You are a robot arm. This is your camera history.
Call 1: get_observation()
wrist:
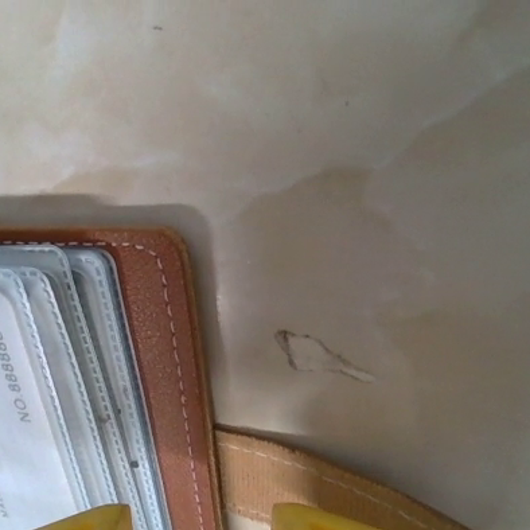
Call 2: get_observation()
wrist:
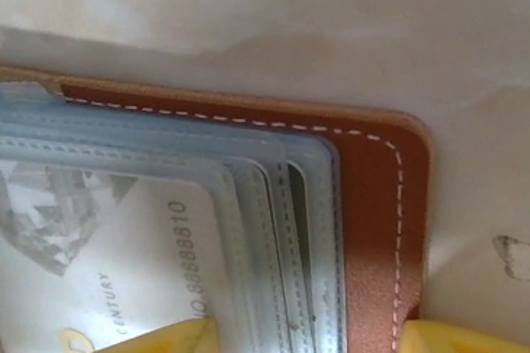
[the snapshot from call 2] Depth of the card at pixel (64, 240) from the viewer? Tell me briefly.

That's 9.1 centimeters.

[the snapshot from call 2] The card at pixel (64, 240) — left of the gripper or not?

yes

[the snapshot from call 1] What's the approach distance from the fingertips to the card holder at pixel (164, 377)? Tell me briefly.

1.4 centimeters from the fingertips.

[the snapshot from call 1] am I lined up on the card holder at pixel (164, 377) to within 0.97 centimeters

no

